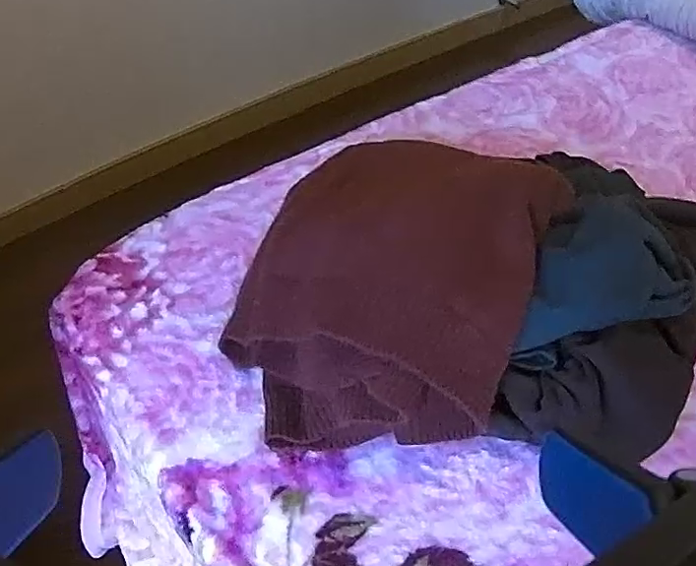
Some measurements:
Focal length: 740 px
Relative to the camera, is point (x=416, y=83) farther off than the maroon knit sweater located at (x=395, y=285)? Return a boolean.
true
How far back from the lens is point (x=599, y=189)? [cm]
57.5 cm
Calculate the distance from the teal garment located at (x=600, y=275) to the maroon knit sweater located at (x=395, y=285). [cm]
14.4 cm
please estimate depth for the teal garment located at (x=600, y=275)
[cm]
48.5 cm
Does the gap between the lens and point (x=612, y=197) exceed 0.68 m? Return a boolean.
false
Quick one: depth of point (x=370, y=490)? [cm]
49.3 cm
